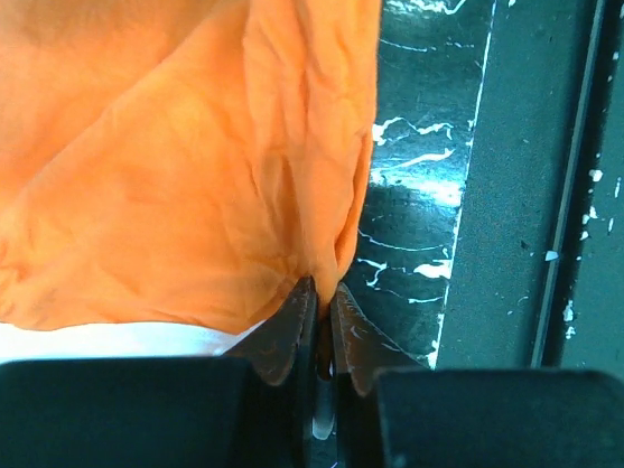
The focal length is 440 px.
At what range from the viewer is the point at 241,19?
0.143 m

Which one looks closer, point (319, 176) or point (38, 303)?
point (319, 176)

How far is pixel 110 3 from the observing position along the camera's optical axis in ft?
0.497

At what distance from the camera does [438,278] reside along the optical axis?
0.158m

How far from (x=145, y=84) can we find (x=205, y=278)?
0.223 ft

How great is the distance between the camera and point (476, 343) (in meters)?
0.159

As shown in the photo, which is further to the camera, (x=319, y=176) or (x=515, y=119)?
(x=515, y=119)

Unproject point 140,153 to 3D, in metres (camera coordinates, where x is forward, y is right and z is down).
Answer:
(0.152, -0.058, -0.027)

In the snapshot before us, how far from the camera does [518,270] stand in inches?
6.20

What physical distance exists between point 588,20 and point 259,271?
146mm

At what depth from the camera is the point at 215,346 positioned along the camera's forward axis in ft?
0.509

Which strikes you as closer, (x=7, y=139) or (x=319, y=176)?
(x=319, y=176)

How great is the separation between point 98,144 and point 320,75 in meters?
0.080

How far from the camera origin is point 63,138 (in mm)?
155

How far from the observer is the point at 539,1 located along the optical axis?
0.502ft

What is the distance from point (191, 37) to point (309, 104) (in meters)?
0.050

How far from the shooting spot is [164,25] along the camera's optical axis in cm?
15.1

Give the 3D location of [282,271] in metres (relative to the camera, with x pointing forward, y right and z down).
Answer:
(0.149, -0.010, 0.013)

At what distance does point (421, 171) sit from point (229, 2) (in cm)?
8.6

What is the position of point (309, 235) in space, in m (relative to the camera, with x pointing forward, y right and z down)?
(0.133, 0.000, 0.001)

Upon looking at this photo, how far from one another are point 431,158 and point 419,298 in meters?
0.051
